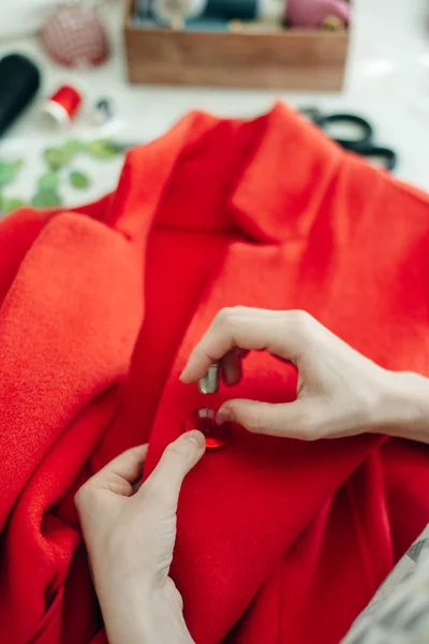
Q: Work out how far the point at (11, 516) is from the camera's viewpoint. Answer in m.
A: roughly 0.719m
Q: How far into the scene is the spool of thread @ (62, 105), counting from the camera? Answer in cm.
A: roughly 104.9cm
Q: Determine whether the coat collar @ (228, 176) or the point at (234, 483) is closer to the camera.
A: the point at (234, 483)
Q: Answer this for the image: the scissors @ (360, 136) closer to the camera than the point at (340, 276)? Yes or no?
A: no
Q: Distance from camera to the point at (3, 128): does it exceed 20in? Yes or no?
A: yes
